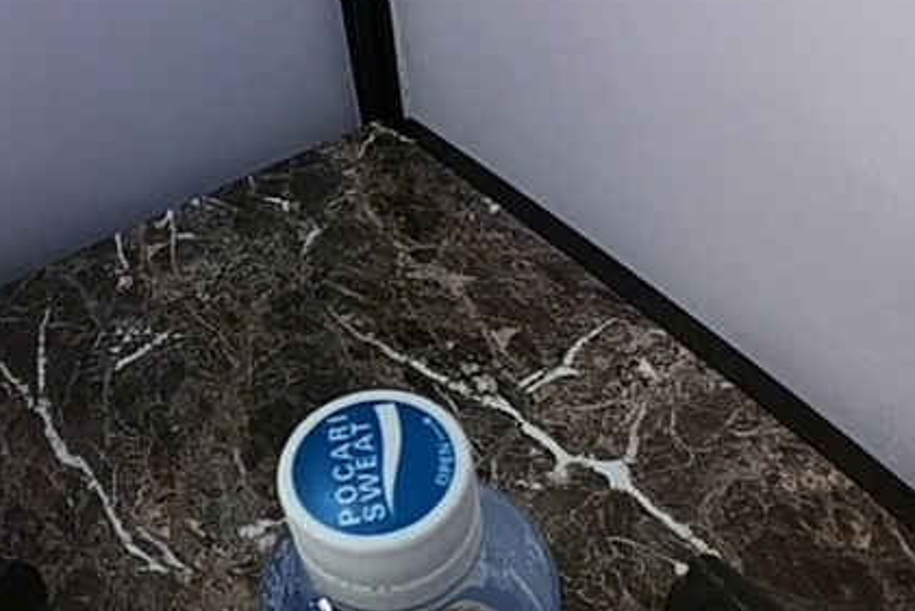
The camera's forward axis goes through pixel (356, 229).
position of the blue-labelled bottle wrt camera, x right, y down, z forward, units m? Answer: (0.009, 0.053, 0.104)
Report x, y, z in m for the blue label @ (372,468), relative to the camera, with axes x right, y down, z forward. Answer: (0.003, 0.035, 0.106)
